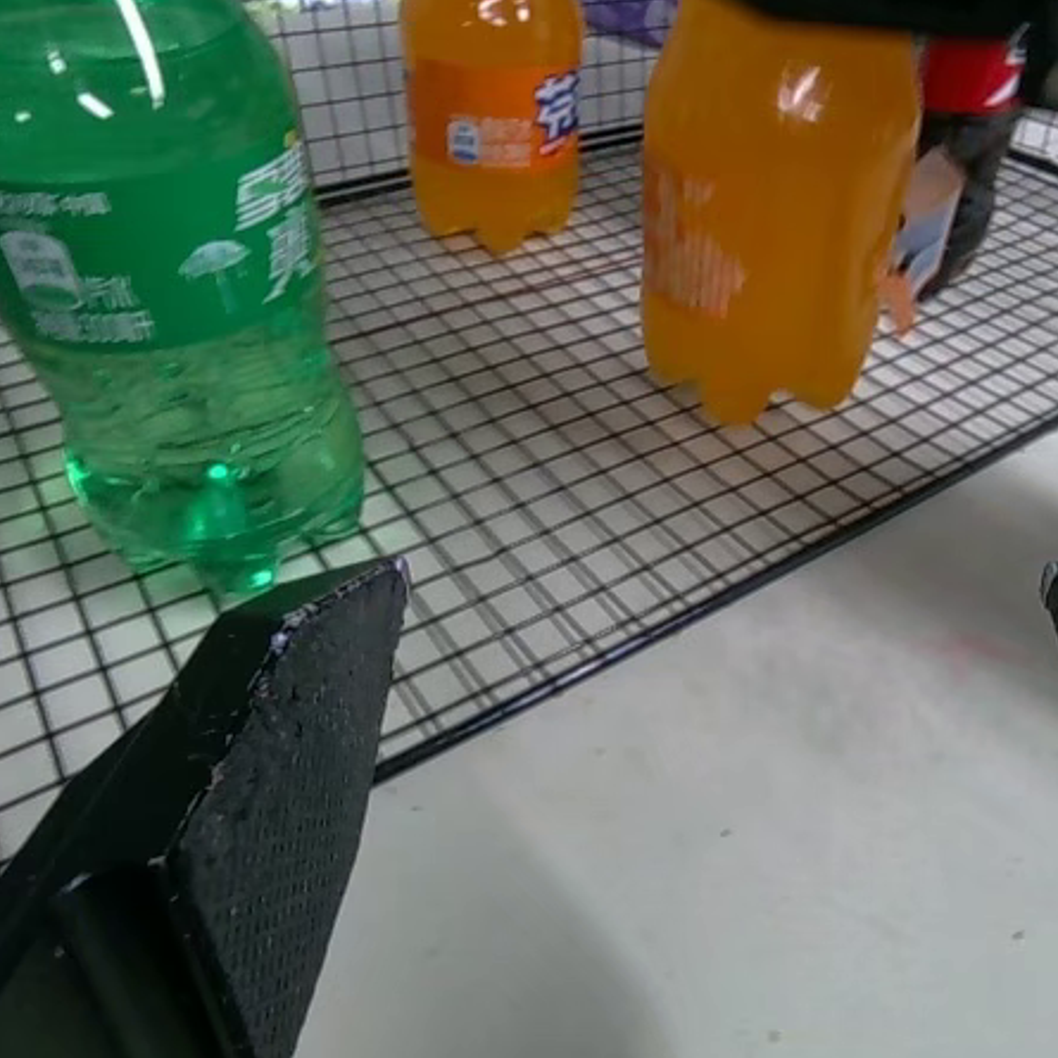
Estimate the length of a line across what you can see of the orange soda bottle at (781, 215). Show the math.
Physical size ~ 6.3 cm
Endpoints: (642, 184), (890, 240)
Size in the image = sqrt((890 - 642)**2 + (240 - 184)**2) = 254 px
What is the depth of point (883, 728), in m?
0.191
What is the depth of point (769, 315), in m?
0.240
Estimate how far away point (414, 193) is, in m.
0.340
